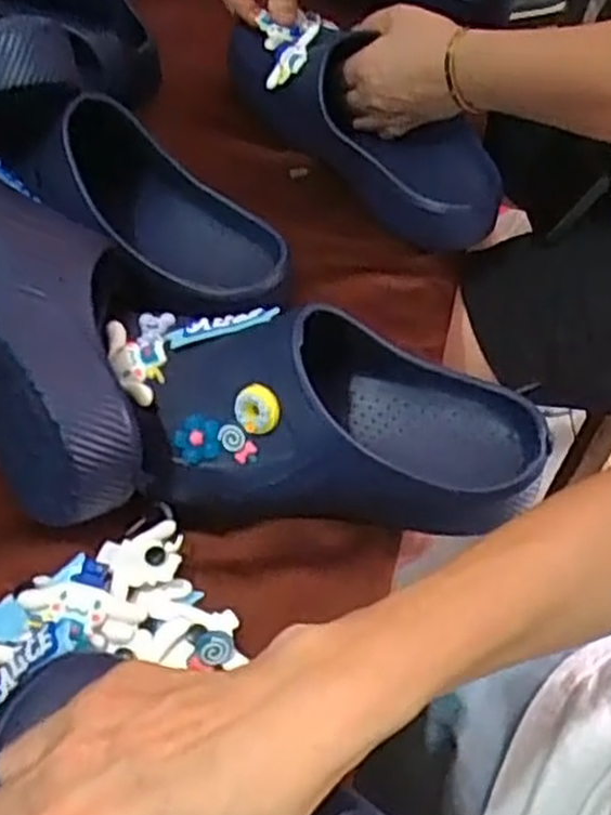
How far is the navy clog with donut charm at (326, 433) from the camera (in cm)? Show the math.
Opposite edges: (131, 402), (547, 422)
Actual size ≈ 22.8 cm
Size in pixels = √((547 − 131)² + (422 − 402)²) = 416 px
Focal length ≈ 820 px
Depth = focal length × actual size ÷ size in pixels = 820 × 22.8 ÷ 416 = 44.9 cm
